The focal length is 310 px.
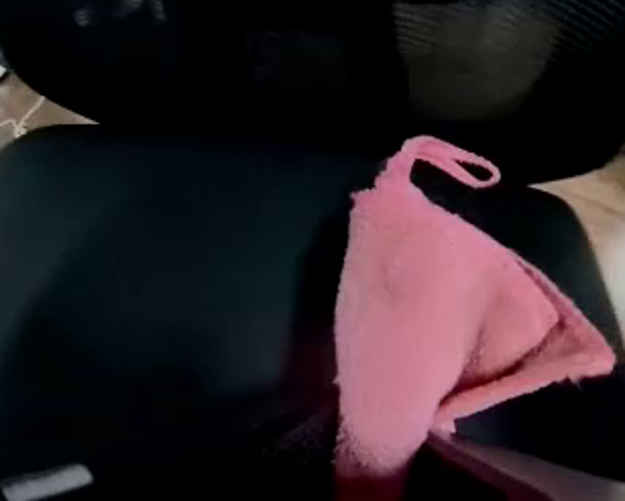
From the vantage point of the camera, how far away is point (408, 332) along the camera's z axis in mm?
88

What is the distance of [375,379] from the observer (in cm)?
8.7

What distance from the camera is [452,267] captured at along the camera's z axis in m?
0.090

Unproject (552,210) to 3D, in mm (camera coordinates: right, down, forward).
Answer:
(127, -21, 131)

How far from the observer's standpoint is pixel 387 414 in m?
0.083

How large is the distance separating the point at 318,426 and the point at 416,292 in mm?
51

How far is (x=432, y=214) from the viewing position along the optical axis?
3.75 inches

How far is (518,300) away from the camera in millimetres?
88

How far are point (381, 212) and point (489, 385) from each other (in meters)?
0.070

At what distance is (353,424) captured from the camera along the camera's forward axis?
87 millimetres

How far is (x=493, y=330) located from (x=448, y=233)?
37mm

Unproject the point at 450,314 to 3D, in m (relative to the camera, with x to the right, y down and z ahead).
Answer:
(0.043, 0.021, 0.088)

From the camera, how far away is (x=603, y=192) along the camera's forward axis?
0.701m

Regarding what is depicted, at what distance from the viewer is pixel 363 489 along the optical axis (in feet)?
0.263

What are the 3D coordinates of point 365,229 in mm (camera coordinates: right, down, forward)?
(17, -7, 101)
